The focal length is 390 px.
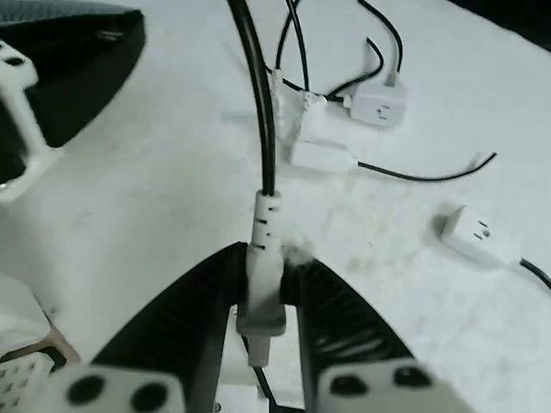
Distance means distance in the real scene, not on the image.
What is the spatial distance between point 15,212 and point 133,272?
4.32 inches

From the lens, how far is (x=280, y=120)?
35.8 cm

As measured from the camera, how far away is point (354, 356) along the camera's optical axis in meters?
0.085

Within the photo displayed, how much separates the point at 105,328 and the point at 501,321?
28.4 centimetres

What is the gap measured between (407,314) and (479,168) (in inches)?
5.81

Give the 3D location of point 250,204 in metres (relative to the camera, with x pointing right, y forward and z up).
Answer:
(-0.028, 0.320, 0.002)

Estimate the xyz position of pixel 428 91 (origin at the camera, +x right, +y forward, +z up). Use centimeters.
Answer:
(14.1, 38.2, 11.3)

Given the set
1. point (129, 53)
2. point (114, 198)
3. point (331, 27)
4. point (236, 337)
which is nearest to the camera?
point (129, 53)

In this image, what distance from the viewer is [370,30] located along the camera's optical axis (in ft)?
1.363

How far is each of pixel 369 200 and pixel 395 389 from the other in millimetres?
260

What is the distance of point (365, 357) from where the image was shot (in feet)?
0.277

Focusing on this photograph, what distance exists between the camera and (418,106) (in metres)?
0.373

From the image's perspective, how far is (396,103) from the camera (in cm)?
33.5

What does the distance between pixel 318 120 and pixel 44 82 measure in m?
0.253

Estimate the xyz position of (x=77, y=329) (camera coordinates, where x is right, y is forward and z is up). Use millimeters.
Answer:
(-143, 270, -85)

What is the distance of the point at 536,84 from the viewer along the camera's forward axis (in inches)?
15.53

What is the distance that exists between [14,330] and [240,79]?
274mm

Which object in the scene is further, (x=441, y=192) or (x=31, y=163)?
(x=441, y=192)

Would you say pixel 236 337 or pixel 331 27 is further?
pixel 331 27

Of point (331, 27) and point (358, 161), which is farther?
point (331, 27)

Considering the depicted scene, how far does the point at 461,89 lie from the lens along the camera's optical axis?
0.386m

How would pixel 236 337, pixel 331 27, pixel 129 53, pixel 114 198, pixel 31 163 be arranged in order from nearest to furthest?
pixel 31 163 → pixel 129 53 → pixel 236 337 → pixel 114 198 → pixel 331 27

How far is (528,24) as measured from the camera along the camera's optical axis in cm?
42.2
